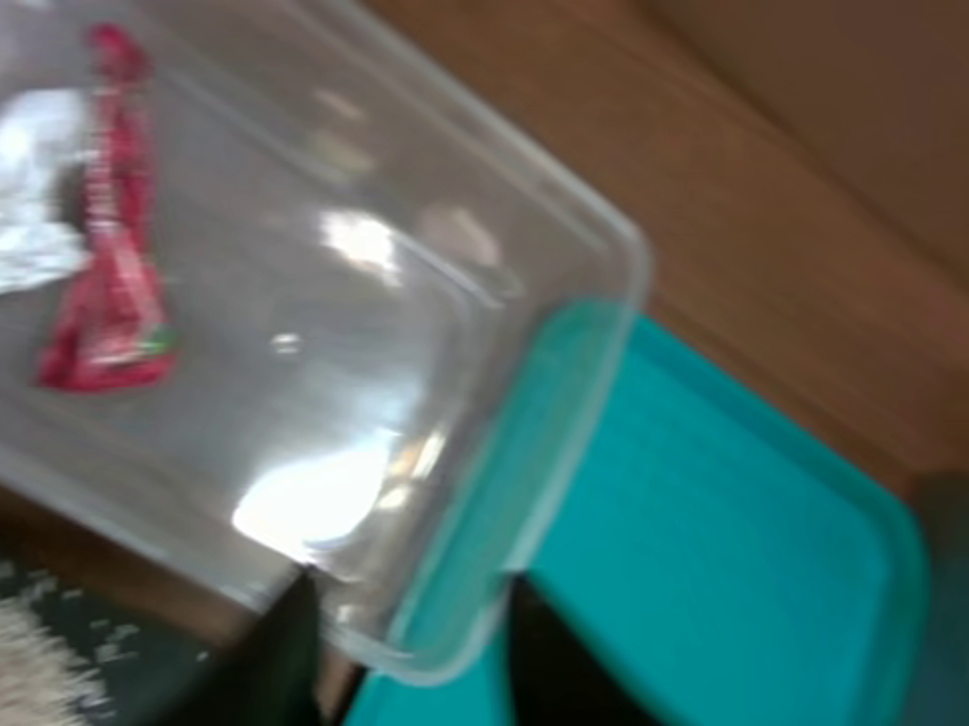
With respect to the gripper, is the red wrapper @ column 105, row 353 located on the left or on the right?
left
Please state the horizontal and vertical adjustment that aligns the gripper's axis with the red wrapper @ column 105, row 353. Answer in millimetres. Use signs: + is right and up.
-121, -36
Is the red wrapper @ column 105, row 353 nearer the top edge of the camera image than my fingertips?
yes
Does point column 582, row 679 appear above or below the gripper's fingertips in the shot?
below
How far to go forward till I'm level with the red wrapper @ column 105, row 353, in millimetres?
159
